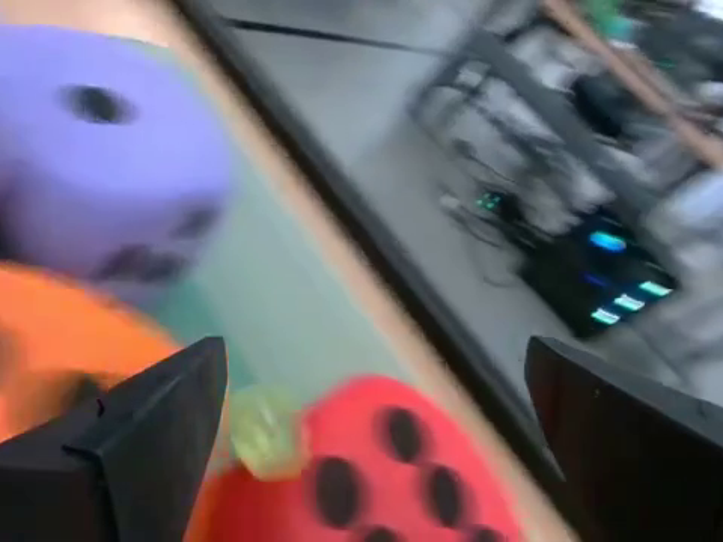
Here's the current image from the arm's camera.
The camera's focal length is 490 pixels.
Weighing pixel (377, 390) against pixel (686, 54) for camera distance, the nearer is pixel (377, 390).
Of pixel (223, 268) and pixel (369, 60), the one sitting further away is pixel (369, 60).
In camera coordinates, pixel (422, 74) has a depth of 280 centimeters.
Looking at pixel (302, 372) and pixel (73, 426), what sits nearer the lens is pixel (73, 426).
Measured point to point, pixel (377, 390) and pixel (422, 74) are 292 centimeters apart.
